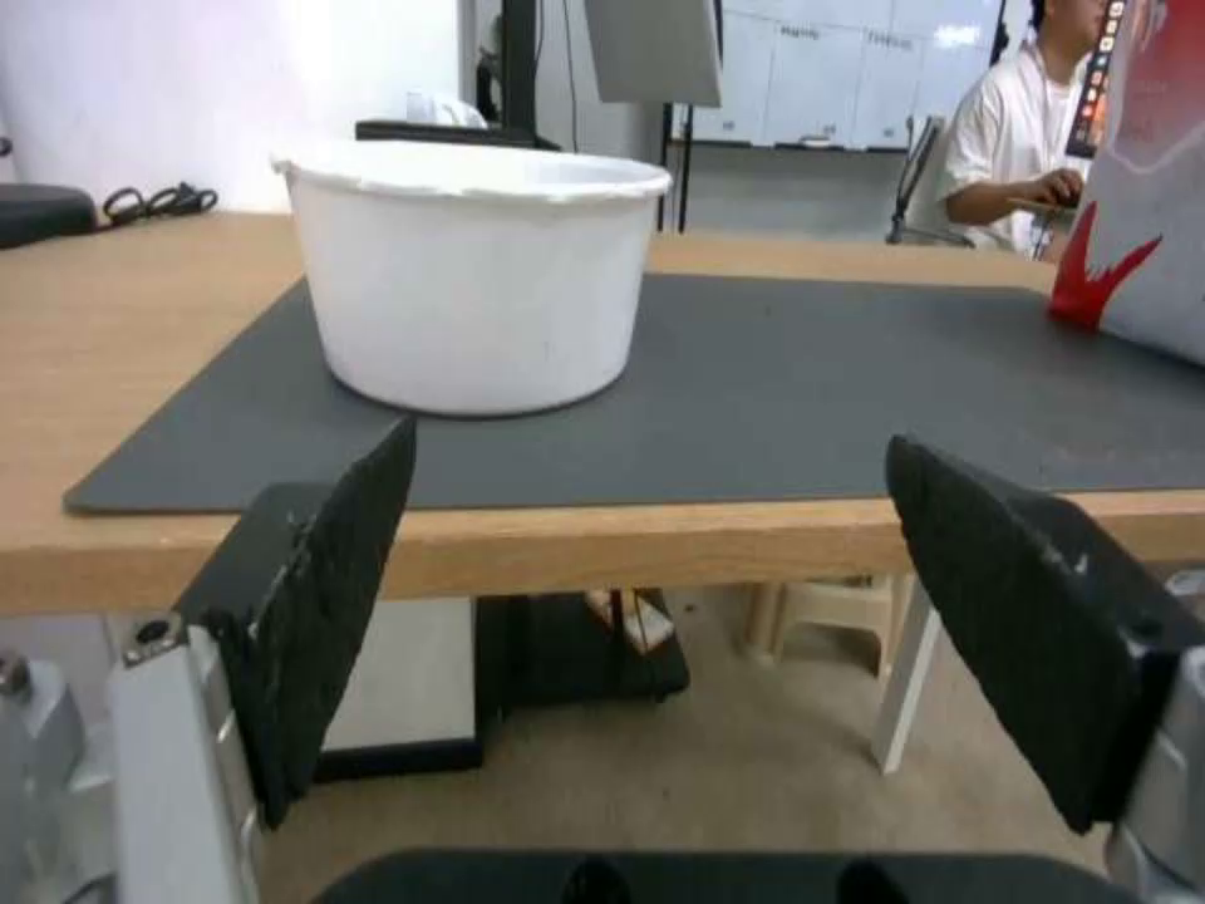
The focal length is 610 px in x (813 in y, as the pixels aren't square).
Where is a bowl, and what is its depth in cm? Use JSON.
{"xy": [471, 269], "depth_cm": 29.8}
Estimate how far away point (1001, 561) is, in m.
0.09
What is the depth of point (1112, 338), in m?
0.59
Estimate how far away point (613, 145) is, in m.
2.99
